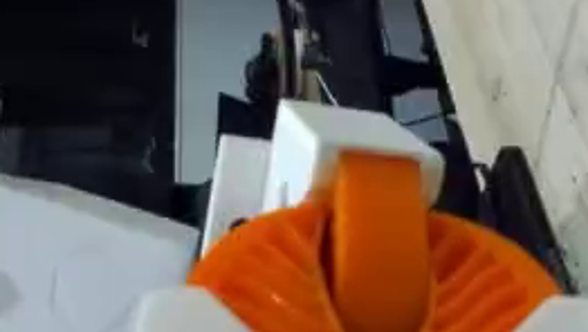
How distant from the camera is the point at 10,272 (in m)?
0.31

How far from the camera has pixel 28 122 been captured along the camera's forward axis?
240.4 cm

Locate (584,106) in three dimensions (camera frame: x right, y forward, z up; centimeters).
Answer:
(14.7, 40.5, 3.0)

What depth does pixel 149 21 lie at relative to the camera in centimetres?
261.5

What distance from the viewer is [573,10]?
42.0 cm

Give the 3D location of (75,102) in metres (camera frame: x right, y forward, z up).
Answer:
(-0.631, 2.442, 0.186)

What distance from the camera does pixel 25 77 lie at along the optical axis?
8.026 feet

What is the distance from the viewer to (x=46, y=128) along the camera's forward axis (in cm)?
240.2

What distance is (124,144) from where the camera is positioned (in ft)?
7.91

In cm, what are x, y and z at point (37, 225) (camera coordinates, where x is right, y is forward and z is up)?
(-9.3, 30.6, -2.2)

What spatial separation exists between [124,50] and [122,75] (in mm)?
93

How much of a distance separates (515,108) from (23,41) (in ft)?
7.35

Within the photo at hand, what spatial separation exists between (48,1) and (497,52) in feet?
7.51

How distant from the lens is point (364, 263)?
0.13m

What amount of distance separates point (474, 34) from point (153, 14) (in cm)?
216.6

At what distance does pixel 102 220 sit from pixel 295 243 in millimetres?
174

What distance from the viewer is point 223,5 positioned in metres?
2.59
